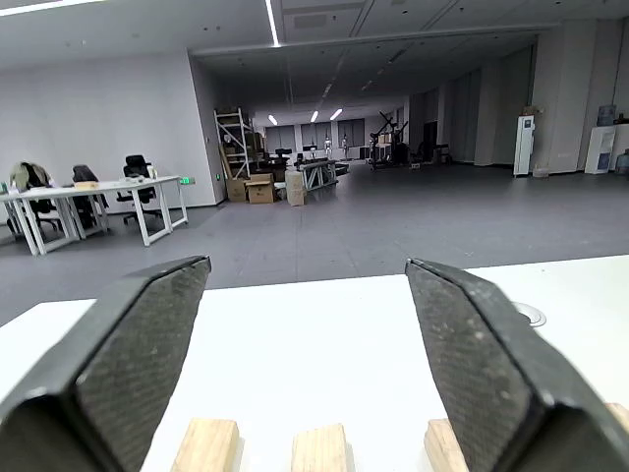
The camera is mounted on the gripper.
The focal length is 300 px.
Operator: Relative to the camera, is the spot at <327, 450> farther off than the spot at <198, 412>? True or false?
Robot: False.
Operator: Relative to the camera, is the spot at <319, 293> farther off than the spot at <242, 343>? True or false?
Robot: True.
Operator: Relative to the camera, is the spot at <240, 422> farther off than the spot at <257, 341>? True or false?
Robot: False.
